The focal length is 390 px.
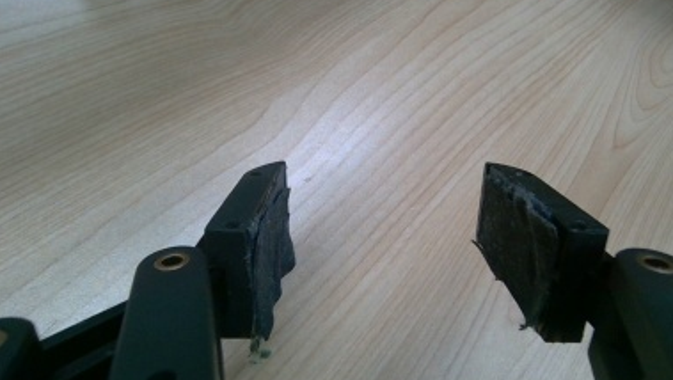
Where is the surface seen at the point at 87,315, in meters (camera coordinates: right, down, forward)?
(-0.074, 0.037, 0.116)

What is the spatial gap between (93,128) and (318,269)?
9.5cm

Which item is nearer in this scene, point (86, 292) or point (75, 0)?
point (86, 292)

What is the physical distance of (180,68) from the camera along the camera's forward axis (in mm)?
159

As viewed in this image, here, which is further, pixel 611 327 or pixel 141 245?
pixel 141 245

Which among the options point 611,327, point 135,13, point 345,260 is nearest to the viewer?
point 611,327

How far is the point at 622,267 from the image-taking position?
0.06m

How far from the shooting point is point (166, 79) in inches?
6.11

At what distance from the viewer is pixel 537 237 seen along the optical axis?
77 mm

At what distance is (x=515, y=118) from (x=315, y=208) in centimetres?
12.0

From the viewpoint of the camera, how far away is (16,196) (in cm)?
12.5

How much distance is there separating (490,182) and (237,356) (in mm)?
92

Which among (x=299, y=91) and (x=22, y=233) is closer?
(x=22, y=233)

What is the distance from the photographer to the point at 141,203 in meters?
0.13

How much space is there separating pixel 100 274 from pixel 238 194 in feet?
0.22

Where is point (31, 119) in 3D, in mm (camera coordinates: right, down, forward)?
(-106, -24, 135)

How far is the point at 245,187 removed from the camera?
89 mm

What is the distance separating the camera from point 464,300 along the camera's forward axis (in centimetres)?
14.8

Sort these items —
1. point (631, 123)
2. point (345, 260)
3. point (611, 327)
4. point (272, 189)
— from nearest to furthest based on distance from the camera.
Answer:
point (611, 327), point (272, 189), point (345, 260), point (631, 123)

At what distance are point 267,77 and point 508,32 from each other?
150mm

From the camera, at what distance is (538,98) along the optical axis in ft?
0.68

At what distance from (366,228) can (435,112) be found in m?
0.07

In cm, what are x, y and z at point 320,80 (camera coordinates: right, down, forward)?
(-0.7, -4.9, 17.4)
